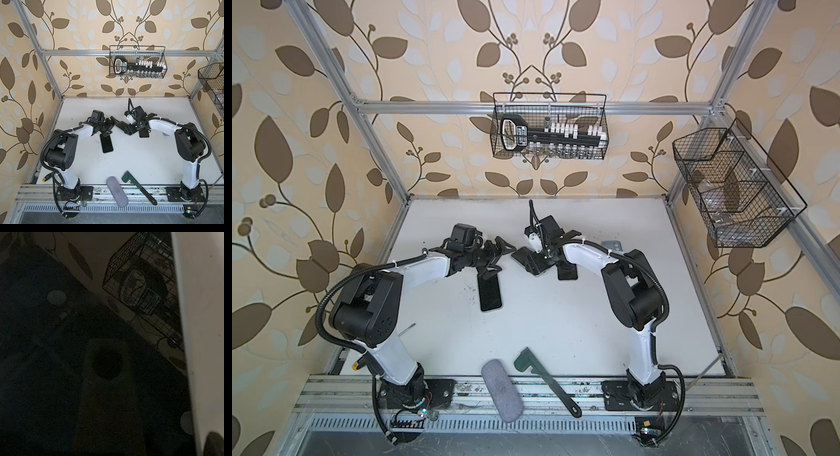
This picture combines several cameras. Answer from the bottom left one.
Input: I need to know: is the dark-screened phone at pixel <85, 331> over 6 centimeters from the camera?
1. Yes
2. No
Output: 1
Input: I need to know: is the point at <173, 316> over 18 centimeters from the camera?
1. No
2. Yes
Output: 1
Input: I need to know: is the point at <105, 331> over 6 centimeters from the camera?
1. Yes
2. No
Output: 1
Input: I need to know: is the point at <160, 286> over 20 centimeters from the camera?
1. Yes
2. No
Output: 2
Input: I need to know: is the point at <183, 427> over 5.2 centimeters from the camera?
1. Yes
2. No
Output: 1
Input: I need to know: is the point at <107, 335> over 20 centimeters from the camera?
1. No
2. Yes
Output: 1
